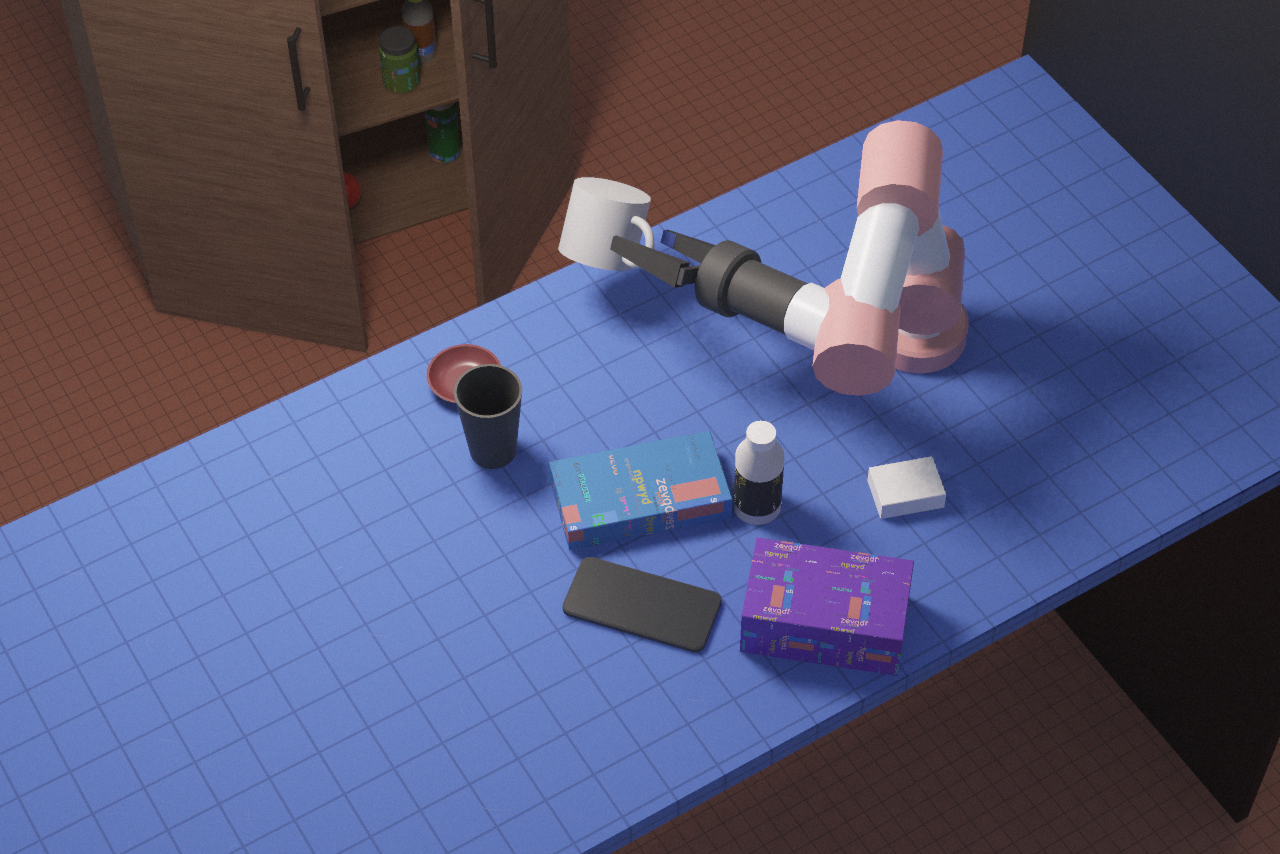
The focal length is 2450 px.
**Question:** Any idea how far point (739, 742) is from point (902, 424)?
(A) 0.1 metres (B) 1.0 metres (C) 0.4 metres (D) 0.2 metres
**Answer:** (C) 0.4 metres

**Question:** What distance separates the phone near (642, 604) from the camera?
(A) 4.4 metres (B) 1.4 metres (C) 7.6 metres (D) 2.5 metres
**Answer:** (D) 2.5 metres

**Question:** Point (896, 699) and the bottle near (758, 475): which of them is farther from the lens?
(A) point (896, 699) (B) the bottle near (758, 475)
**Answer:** (A) point (896, 699)

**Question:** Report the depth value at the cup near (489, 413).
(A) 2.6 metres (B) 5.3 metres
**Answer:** (A) 2.6 metres

